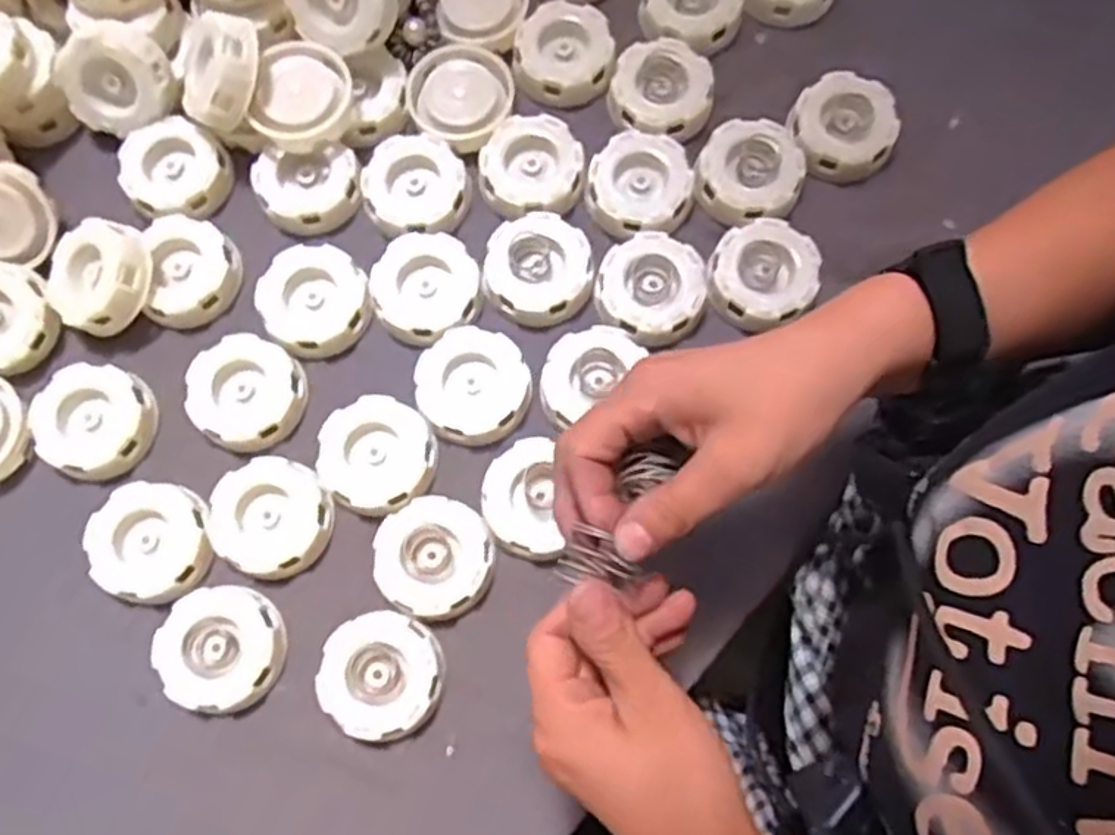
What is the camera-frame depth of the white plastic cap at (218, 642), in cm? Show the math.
Edges: (150, 647), (287, 647)
Actual span across the view ≈ 7.0 cm
Span in the image = 287 - 150 = 137 px
Focal length ≈ 900 px
Depth = focal length × actual span / span in the image = 900 × 7.0 / 137 = 46.0 cm
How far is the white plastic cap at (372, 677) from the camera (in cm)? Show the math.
Edges: (380, 610), (380, 744)
Actual span across the view ≈ 6.8 cm
Span in the image = 744 - 610 = 134 px
Depth = focal length × actual span / span in the image = 900 × 6.8 / 134 = 45.7 cm
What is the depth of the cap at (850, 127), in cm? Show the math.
Edges: (785, 122), (901, 122)
Actual span across the view ≈ 6.9 cm
Span in the image = 901 - 785 = 116 px
Depth = focal length × actual span / span in the image = 900 × 6.9 / 116 = 53.5 cm
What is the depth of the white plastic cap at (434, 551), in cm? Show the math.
Edges: (434, 495), (434, 622)
Actual span across the view ≈ 6.7 cm
Span in the image = 622 - 495 = 127 px
Depth = focal length × actual span / span in the image = 900 × 6.7 / 127 = 47.5 cm
